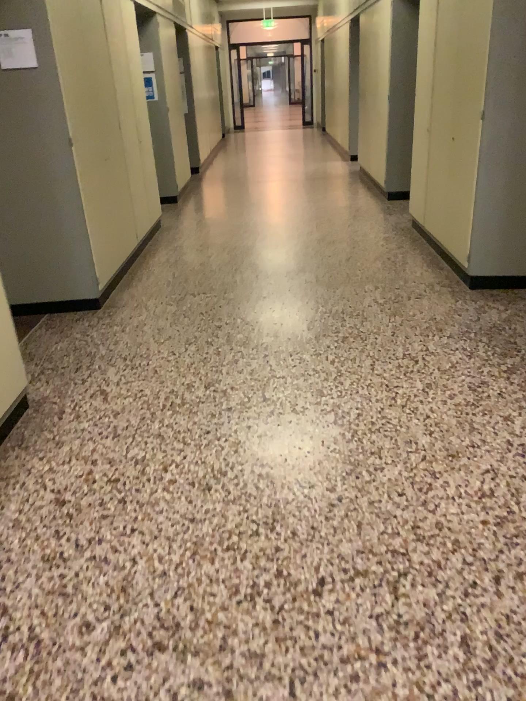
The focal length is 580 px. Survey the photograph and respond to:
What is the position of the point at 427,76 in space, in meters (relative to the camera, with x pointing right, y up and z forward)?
(1.32, 2.12, 4.60)

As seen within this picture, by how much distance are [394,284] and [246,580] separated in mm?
2886

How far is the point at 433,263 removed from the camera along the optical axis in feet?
15.3

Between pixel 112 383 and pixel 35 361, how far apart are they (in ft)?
2.07

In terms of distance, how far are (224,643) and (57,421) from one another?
1.54 meters

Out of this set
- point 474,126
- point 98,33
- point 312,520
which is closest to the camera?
point 312,520

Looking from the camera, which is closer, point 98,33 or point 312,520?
point 312,520

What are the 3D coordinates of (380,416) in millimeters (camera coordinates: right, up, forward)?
(555, -343, 2701)

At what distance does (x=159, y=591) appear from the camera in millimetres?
1842

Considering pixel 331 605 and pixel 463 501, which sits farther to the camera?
pixel 463 501

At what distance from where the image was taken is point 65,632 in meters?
1.72

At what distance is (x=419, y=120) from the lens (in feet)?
15.8

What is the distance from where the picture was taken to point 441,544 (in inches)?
76.5

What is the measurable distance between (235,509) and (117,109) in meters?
3.84

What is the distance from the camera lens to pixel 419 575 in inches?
72.2

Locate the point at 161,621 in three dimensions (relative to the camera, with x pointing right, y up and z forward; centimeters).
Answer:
(-30, -84, 174)

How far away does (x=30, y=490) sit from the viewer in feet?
7.73

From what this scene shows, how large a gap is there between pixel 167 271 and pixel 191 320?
1.11 meters

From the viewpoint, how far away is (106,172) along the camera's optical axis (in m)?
4.46

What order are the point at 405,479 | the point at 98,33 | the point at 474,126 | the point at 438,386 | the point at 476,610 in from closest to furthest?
the point at 476,610 < the point at 405,479 < the point at 438,386 < the point at 474,126 < the point at 98,33

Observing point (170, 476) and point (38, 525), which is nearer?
point (38, 525)

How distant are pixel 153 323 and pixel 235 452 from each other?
1636 millimetres

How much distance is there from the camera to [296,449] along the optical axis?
99.0 inches
